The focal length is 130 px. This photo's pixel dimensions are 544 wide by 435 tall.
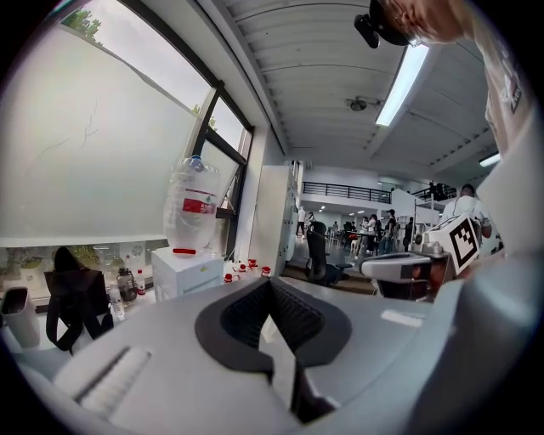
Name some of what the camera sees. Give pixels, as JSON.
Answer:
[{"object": "figures", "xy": [373, 228]}]

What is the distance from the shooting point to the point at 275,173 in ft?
5.614

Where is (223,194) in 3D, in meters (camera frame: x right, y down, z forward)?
(-0.670, -0.313, 1.774)

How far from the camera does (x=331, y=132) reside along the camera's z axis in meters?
2.059

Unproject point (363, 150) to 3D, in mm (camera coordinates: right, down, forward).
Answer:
(2089, -1465, 2325)

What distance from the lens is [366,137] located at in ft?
6.192

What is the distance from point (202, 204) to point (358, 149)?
3.226m

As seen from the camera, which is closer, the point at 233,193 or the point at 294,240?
the point at 233,193

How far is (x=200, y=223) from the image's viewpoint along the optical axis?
544 mm

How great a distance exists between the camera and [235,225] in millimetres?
1847

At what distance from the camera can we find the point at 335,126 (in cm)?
187.8

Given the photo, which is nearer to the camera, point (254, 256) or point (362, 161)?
point (254, 256)

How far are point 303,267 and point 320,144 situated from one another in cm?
268.4

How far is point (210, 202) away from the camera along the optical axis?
576mm

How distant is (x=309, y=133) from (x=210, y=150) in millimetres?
2004

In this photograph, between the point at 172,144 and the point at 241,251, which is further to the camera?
the point at 241,251

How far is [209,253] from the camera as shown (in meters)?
0.664

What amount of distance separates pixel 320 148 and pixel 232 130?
2079 mm
